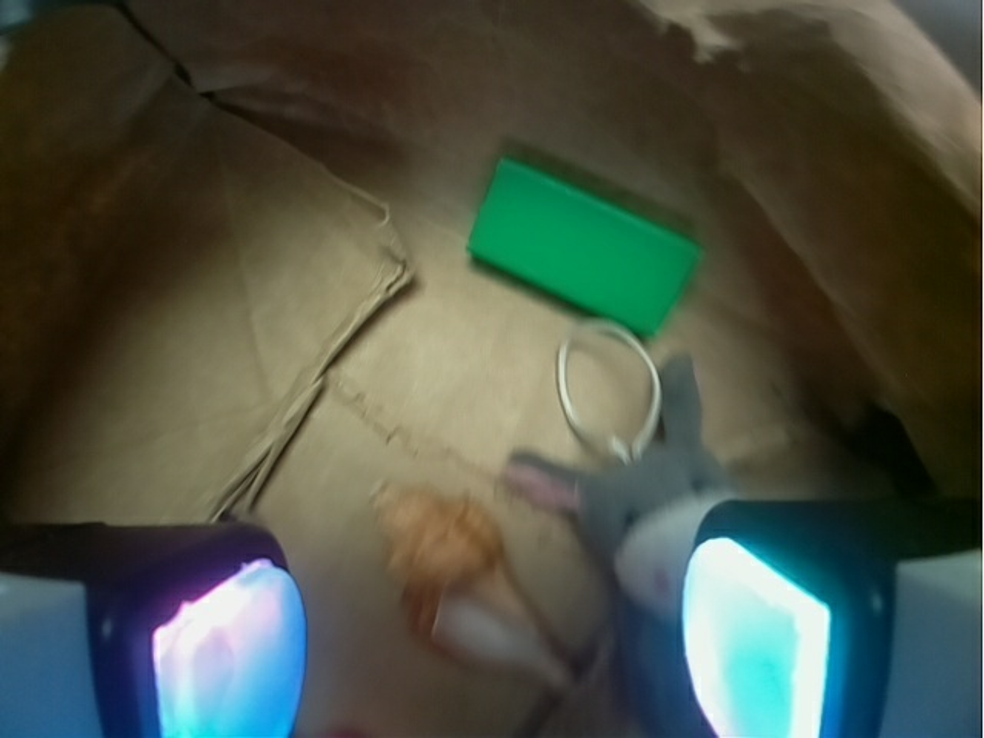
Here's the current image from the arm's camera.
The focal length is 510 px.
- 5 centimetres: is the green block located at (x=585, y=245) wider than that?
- Nope
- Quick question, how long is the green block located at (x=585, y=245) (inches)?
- 2.4 inches
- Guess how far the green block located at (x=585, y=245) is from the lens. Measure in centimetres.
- 14.0 centimetres
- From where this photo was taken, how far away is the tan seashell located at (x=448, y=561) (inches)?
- 4.7 inches
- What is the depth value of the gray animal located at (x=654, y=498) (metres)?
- 0.115 metres
